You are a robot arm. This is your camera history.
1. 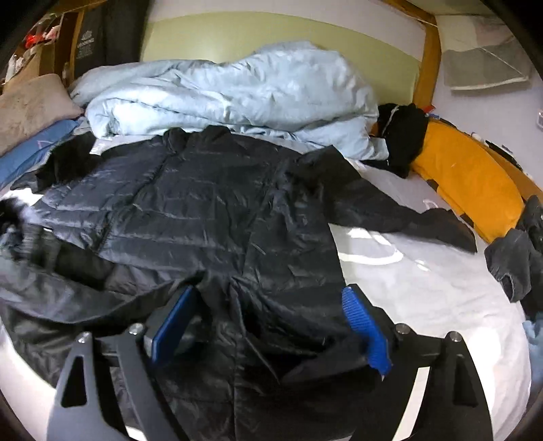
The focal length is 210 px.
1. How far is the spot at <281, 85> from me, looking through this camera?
507 millimeters
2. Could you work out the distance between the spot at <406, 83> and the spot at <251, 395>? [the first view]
1300 millimeters
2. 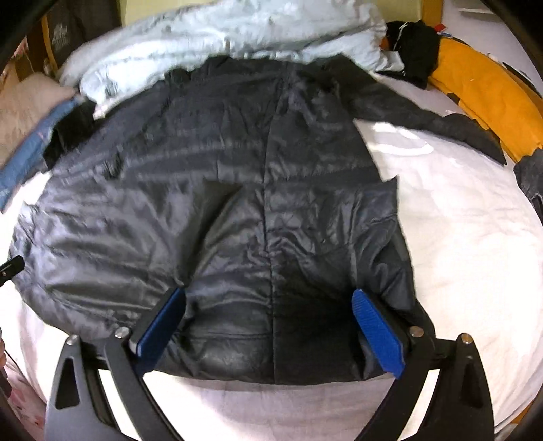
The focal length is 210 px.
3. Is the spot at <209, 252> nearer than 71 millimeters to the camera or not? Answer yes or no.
no
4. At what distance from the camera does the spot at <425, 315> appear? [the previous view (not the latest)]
175 millimeters
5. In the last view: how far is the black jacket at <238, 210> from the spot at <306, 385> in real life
119 millimeters
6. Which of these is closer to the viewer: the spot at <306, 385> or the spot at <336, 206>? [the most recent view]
the spot at <306, 385>
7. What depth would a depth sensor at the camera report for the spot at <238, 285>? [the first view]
181 millimeters
